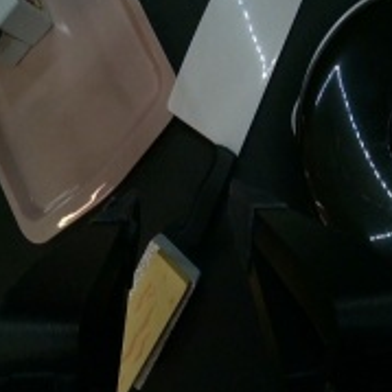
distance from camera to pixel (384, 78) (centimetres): 19
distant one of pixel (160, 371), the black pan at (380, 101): pixel (160, 371)
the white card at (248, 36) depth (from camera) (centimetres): 23
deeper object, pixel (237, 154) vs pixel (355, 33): pixel (237, 154)
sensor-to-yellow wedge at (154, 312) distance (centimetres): 23
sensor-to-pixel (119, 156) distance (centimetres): 25
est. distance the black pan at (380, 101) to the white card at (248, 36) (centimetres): 9
